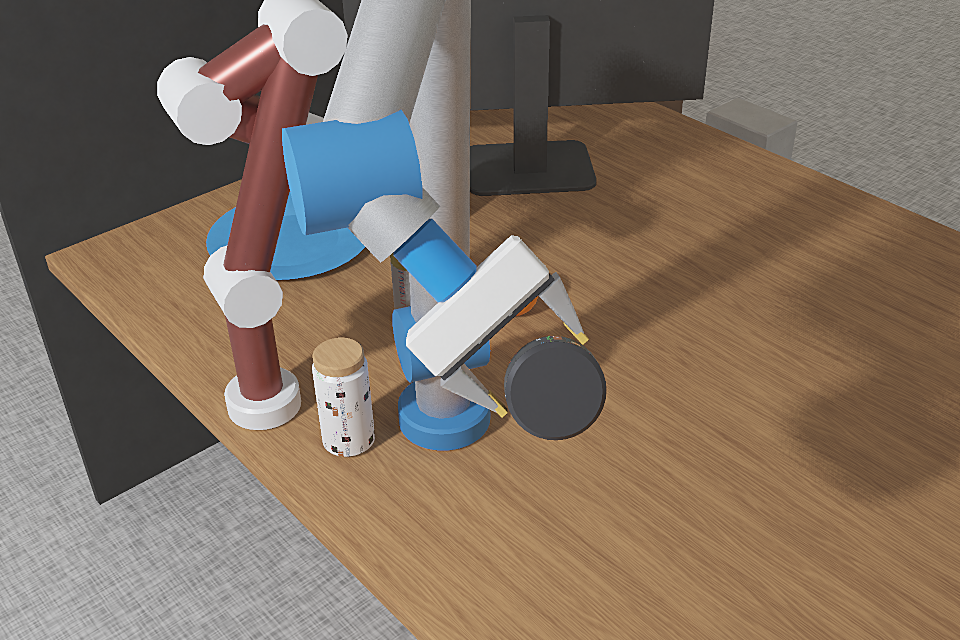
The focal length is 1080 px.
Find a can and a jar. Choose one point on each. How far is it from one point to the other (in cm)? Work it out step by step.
Can: pixel (554, 388), depth ≈ 90.2 cm
Jar: pixel (343, 396), depth ≈ 125.9 cm
Gap across the image ≈ 22.4 cm
Depth gap = 125.9 - 90.2 = 35.7 cm
Straight-line distance = √(gap across the image² + depth gap²) = √(22.4² + 35.7²) = 42.1 cm
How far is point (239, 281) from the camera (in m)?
1.233
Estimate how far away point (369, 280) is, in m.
1.627
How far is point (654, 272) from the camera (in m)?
1.631
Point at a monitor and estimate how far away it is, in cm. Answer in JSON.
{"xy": [571, 70], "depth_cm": 178.1}
